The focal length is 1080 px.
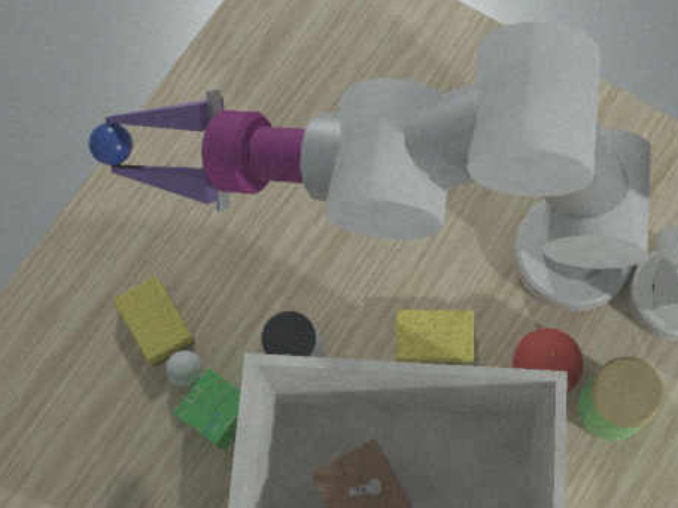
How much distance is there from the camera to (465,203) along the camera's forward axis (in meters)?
1.28

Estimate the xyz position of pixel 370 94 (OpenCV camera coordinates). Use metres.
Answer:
(0.027, -0.137, 0.933)

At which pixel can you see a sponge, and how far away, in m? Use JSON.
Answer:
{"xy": [435, 335], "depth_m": 1.205}

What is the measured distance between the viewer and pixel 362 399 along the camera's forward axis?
1160 millimetres

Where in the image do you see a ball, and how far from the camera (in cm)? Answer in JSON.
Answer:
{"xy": [184, 368], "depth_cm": 120.2}

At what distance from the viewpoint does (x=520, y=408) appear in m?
1.14

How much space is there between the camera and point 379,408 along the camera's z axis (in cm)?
120.9

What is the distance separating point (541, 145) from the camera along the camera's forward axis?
83.5 centimetres

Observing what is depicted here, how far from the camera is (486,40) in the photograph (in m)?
0.90

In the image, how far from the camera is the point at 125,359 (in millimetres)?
1250

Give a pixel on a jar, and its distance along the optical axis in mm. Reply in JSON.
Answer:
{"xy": [291, 335], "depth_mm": 1140}

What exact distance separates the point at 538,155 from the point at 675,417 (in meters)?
0.48

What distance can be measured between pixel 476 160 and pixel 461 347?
377 mm

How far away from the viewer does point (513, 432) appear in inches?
46.84

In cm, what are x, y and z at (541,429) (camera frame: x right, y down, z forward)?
(20.6, 17.9, 109.0)
